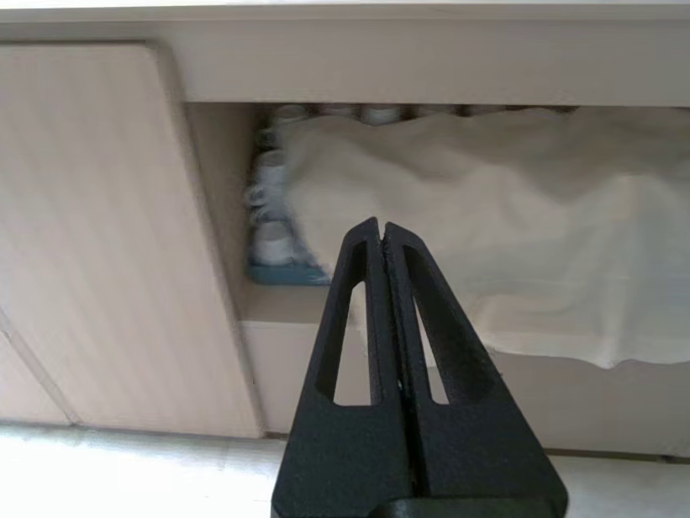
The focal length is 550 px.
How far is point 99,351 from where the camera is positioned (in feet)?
3.059

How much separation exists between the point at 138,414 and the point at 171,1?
0.823 m

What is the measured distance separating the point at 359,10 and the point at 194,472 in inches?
37.25

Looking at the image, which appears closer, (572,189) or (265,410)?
(572,189)

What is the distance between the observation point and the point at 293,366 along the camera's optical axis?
0.940 meters

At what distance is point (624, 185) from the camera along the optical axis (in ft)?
2.507

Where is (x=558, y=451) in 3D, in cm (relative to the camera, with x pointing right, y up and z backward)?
(42.9, -38.6, -109.9)

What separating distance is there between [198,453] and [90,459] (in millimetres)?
231

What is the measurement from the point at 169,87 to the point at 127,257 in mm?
284

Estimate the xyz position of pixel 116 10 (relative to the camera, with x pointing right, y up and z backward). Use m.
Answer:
(-0.225, 0.244, -0.531)

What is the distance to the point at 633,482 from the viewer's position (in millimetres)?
1063

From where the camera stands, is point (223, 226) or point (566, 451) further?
point (566, 451)

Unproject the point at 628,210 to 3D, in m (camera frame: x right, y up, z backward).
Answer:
(0.397, 0.068, -0.770)

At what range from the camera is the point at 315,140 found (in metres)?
0.862

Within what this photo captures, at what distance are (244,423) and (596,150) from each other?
0.792m

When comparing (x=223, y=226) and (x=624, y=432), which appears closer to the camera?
(x=223, y=226)

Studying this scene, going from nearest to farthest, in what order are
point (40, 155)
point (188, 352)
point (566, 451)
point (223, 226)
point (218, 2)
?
1. point (218, 2)
2. point (40, 155)
3. point (223, 226)
4. point (188, 352)
5. point (566, 451)

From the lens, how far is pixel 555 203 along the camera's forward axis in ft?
2.552

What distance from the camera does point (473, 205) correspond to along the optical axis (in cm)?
80.2

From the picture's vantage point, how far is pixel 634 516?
3.362ft

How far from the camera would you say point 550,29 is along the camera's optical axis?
51.6cm

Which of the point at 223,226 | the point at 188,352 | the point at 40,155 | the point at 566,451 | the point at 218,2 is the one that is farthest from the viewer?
the point at 566,451

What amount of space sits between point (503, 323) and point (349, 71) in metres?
0.468
